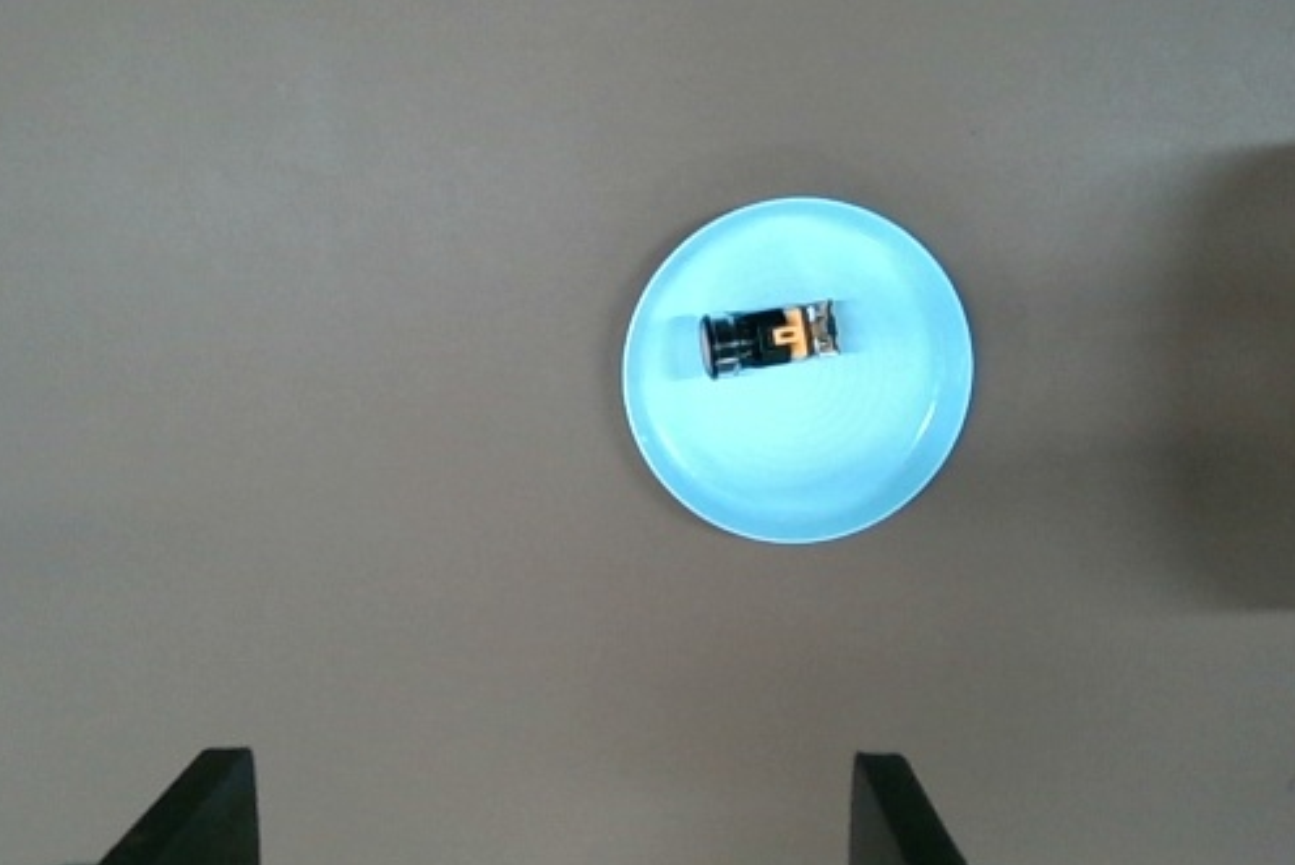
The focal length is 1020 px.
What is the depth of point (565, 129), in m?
0.54
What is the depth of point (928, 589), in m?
0.58
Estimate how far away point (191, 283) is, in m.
0.56
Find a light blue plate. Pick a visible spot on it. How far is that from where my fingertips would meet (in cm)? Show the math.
Where the fingertips would meet: at (553, 809), depth ≈ 16.4 cm
Light blue plate: at (802, 453), depth ≈ 56.3 cm
Forward = object depth − fingertip depth = 56.3 − 16.4 = 39.9 cm
Right of the fingertips ≈ 11.4 cm
Down from the fingertips ≈ -4.8 cm
Distance = √(forward² + right² + down²) = √(39.9² + 11.4² + (-4.8)²) = 41.8 cm
